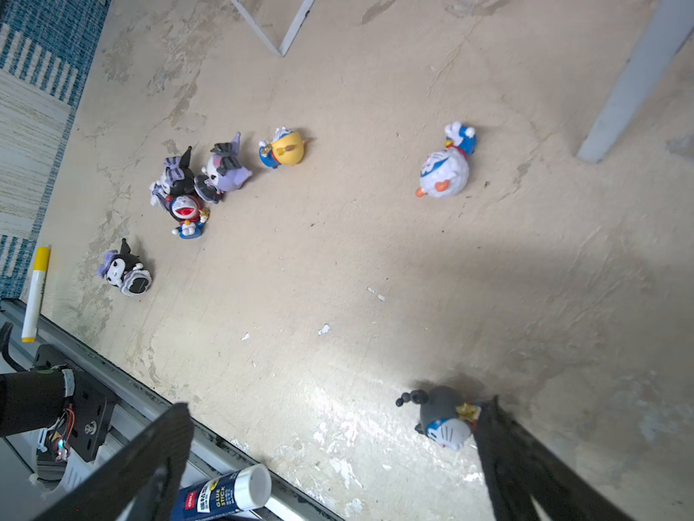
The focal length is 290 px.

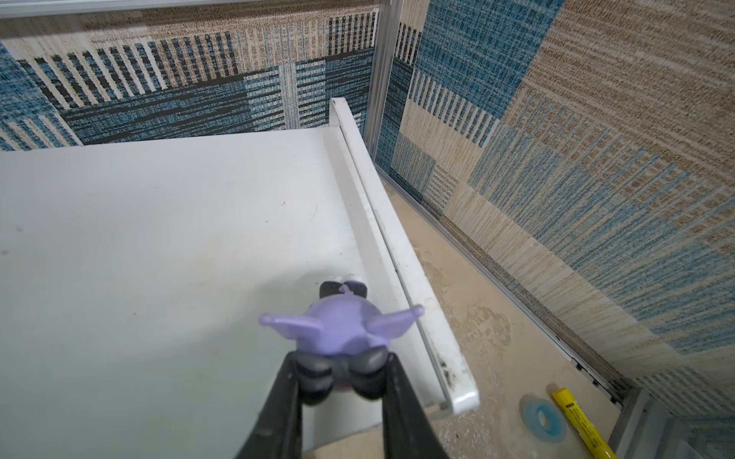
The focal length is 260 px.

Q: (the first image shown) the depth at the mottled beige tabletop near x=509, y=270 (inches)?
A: 7 inches
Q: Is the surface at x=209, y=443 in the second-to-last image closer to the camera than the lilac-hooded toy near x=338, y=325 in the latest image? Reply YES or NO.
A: NO
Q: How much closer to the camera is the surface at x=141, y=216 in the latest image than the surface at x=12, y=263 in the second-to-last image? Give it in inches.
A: 14 inches
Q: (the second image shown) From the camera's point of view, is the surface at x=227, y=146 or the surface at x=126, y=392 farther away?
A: the surface at x=227, y=146
